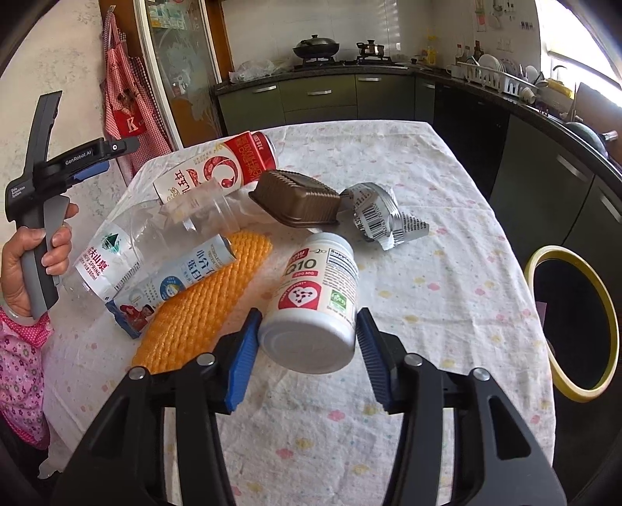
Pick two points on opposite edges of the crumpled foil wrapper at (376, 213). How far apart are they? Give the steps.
Physical size ≈ 6.8 cm
Endpoints: (346, 188), (405, 239)
Size in pixels = sqrt((405 - 346)^2 + (239 - 188)^2) = 78 px
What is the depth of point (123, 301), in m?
0.139
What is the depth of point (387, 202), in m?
0.182
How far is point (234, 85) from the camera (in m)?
1.171
